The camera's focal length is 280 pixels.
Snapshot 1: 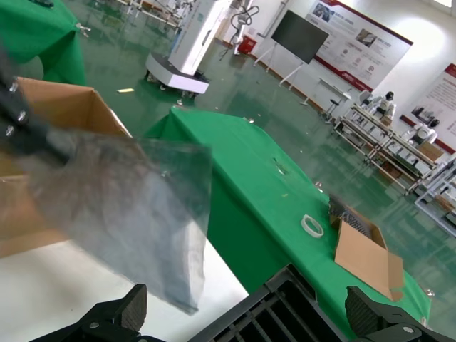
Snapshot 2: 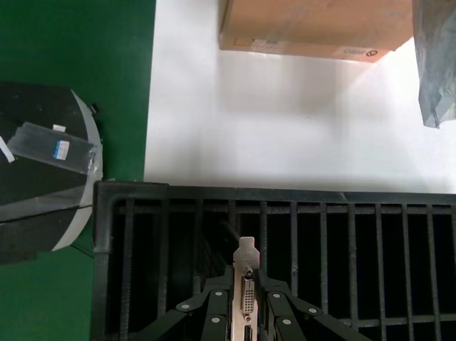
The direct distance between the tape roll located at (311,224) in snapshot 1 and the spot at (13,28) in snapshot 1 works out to 1.387 m.
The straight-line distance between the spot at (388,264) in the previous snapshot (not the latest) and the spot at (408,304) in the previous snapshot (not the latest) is 0.138 m.
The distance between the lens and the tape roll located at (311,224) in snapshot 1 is 1.021 m.
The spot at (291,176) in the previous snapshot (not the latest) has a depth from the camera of 1.291 m.
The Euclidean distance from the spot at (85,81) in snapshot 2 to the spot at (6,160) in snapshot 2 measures 0.393 m.
